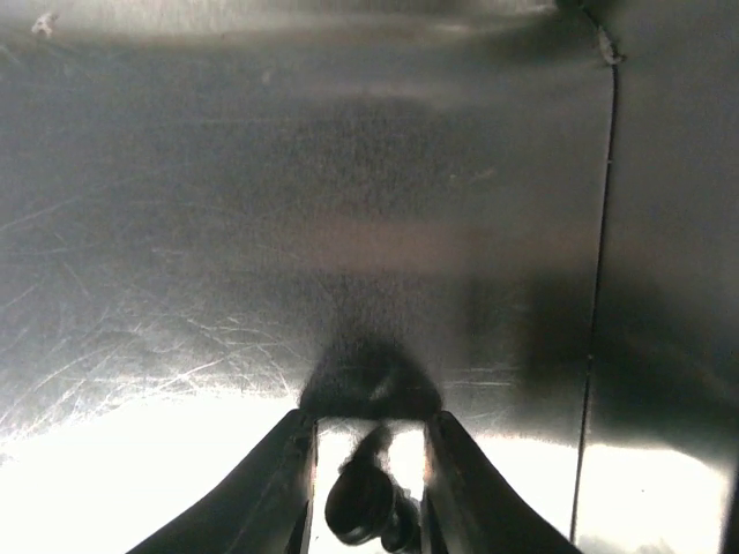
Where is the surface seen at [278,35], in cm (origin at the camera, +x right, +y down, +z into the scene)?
(-1.6, -4.2, 7.9)

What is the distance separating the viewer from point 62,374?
9.4cm

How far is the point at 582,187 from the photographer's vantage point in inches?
3.37

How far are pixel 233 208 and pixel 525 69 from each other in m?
0.060

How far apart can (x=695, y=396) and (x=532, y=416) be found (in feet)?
0.122

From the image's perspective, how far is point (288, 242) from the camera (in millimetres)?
88

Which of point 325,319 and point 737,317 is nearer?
point 737,317

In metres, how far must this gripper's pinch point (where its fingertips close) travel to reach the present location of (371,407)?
0.004

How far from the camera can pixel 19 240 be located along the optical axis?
3.44 inches

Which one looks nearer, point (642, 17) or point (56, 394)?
point (642, 17)

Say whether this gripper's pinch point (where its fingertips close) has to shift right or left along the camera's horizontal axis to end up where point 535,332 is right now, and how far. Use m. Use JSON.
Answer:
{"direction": "right", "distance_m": 0.033}

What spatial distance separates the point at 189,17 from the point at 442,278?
0.066 m

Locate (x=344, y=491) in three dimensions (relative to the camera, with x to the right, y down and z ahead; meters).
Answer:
(-0.005, 0.042, 0.088)

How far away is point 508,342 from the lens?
93 mm

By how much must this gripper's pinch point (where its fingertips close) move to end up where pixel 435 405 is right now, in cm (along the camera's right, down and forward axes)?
(1.3, -0.5, 0.1)

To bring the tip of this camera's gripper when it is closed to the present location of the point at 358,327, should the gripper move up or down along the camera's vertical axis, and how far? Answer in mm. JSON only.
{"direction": "up", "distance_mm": 22}

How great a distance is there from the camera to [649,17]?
0.228 ft

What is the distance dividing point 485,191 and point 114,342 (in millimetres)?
80

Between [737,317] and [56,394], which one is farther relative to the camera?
[56,394]

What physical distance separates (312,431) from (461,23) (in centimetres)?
7.8

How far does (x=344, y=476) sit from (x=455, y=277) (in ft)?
0.158

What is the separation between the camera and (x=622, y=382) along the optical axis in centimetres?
8.3

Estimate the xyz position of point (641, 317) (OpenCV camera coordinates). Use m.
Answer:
(0.047, 0.007, 0.077)

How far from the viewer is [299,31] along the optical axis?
0.260ft

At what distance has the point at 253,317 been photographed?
0.092 metres
